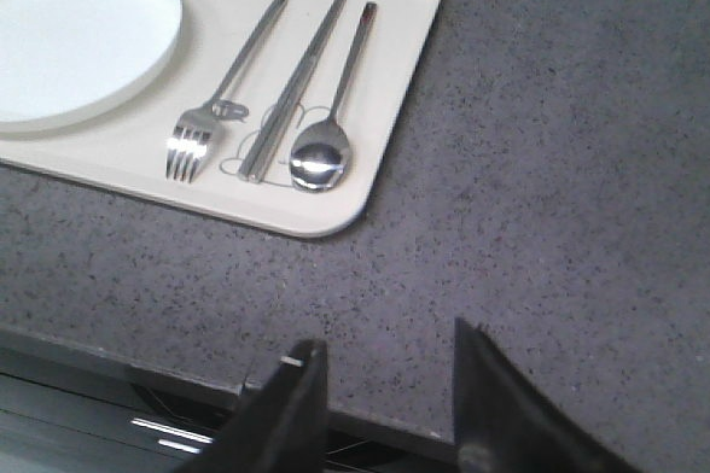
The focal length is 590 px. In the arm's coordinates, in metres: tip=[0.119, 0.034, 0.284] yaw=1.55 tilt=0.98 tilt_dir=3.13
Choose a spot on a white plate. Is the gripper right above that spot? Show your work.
White plate: at (89, 15)
Going straight down, the gripper lands: below the picture
Offset right in the picture: about -0.223 m
Offset up in the picture: about 0.341 m
Picture right, in the arm's axes = (cos(yaw), sin(yaw)) = (cos(1.55), sin(1.55)) = (0.021, 1.000)
Picture up, in the arm's axes = (-sin(yaw), cos(yaw)) = (-1.000, 0.021)
Move = offset right * picture right + offset up * picture up = -0.223 * (0.021, 1.000) + 0.341 * (-1.000, 0.021) = (-0.346, -0.216) m
Goal = tip + move = (0.119, 0.034) + (-0.346, -0.216) = (-0.227, -0.182) m
Length of the move = sqrt((-0.346)^2 + (-0.216)^2) = 0.408 m
Lined up (within 0.02 m)? 0.408 >= 0.02, so no
